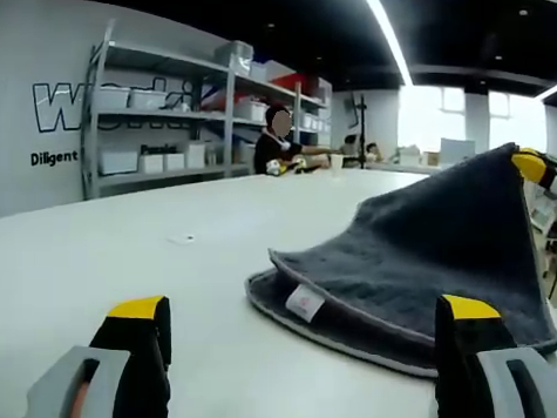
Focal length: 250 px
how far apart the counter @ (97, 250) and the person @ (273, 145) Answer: About 1.93 m.
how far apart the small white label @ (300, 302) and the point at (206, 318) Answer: About 0.09 m.
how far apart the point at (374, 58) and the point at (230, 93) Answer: About 3.30 m.
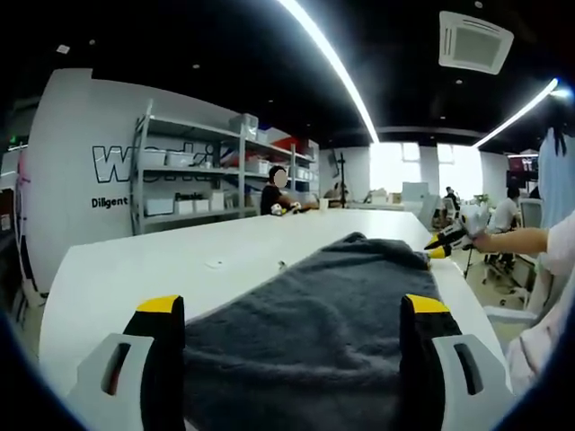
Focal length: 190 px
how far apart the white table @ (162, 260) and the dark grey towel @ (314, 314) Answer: About 0.44 m.
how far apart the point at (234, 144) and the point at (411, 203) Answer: About 4.94 m.
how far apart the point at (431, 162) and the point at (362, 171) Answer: About 2.40 m.
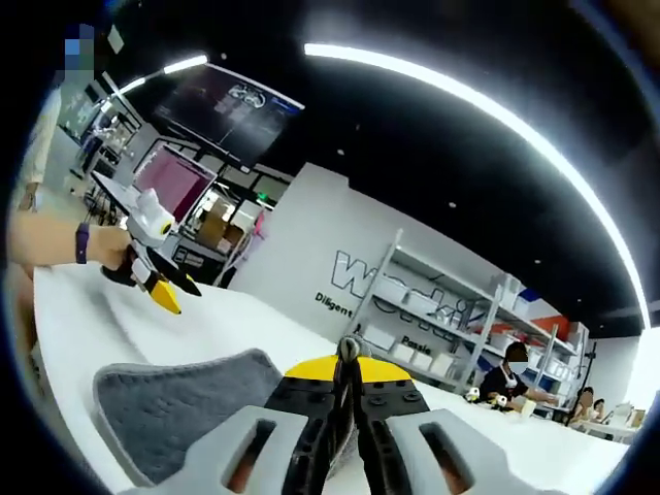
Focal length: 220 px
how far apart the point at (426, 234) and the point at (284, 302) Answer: About 2.21 m.
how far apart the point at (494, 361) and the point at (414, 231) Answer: About 2.38 m.
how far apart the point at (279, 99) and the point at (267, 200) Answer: About 3.20 m.
